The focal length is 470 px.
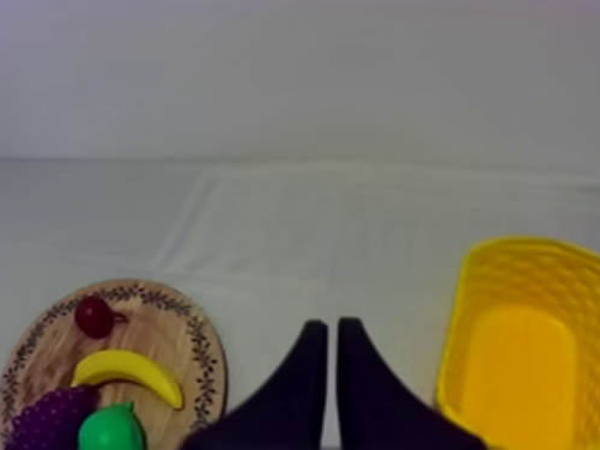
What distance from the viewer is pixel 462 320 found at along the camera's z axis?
42.9 cm

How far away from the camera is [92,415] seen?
38.8 cm

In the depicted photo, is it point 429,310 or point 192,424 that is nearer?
point 192,424

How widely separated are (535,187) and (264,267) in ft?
1.297

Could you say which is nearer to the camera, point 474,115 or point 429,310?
point 429,310

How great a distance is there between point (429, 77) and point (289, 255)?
0.293m

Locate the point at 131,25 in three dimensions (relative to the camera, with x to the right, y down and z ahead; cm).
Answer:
(-24.8, -28.3, 59.4)

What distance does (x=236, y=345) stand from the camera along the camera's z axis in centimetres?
48.6

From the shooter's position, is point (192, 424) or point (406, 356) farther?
point (406, 356)

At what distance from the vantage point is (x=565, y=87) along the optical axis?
20.90 inches

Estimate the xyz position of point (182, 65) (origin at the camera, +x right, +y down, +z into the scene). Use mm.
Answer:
(-171, -227, 624)

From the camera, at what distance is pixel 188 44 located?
60.0 centimetres

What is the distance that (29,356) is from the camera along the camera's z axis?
491mm

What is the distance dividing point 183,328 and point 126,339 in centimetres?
7.6

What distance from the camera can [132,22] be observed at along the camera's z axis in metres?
0.590

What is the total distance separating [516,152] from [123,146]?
0.623 meters

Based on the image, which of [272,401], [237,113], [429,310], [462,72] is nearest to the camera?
[272,401]

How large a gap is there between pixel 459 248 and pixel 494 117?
0.194 m

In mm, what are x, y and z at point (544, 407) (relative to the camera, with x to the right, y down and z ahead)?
(240, 185, 392)

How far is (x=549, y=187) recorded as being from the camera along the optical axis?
60.0cm

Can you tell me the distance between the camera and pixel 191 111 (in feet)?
2.205

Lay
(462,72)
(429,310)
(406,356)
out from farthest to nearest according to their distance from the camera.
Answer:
1. (462,72)
2. (429,310)
3. (406,356)

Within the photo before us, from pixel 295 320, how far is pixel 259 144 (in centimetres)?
29.8
